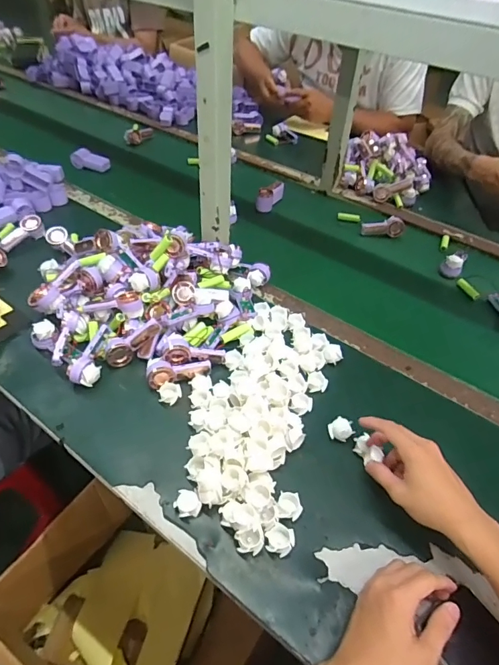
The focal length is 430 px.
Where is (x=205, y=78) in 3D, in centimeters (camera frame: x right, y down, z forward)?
(-6.0, -35.0, 59.1)

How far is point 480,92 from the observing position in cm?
110.3

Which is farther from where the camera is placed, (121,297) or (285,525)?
(121,297)

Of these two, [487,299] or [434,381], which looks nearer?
[434,381]

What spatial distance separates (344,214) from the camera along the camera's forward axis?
982 millimetres

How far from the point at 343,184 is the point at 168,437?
0.801m

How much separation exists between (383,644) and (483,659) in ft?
0.404

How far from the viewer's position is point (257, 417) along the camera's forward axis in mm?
550

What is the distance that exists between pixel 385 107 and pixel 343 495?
4.127 ft

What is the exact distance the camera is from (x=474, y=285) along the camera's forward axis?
82.6 cm

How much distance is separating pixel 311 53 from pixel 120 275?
113.0 cm

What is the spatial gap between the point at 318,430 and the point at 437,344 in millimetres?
416

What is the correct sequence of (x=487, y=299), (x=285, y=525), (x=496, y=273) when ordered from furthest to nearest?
(x=496, y=273), (x=487, y=299), (x=285, y=525)

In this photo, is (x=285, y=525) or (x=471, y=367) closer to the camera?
(x=285, y=525)

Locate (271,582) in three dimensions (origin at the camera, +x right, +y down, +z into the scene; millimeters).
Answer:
(24, 270, 458)

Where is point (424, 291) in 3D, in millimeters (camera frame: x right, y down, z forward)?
(368, -86, 894)

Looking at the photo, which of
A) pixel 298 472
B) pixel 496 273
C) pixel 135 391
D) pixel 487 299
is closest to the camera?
pixel 298 472

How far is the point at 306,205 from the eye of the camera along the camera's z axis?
3.307 feet

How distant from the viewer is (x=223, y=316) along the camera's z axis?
69.7 cm

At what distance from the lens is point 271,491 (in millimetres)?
495

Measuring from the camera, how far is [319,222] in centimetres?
98.8

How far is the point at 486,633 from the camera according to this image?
0.427 meters

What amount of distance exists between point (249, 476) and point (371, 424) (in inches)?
6.35
